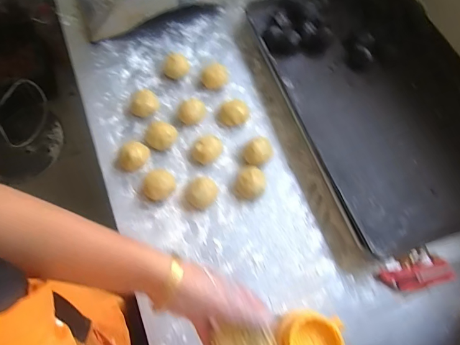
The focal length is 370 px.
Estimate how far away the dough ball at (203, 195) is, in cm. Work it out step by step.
Edge pixels: (201, 175), (201, 211)
Physical size: about 6.6 cm
Size in the image = 211 - 175 = 36 px
Depth = focal length * physical size / size in the image = 370 * 6.6 / 36 = 67.8 cm
